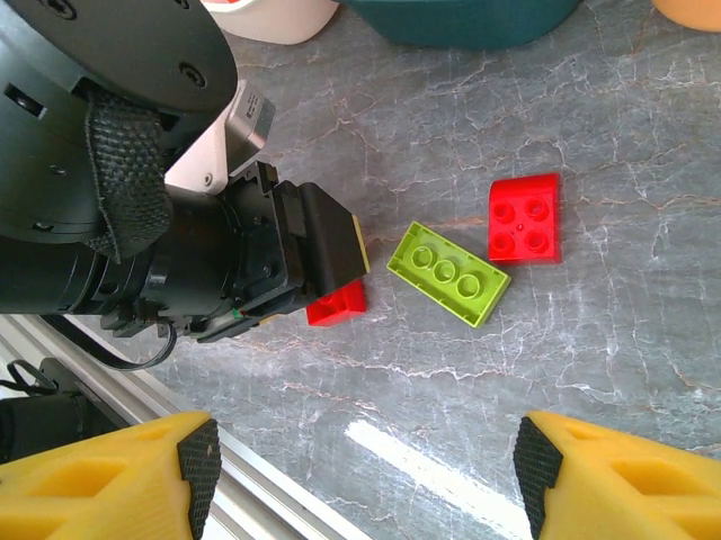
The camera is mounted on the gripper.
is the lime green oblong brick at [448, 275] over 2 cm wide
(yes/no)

Yes

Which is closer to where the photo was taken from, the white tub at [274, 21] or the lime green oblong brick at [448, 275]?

The lime green oblong brick

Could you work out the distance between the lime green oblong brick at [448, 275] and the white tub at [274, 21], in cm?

22.4 cm

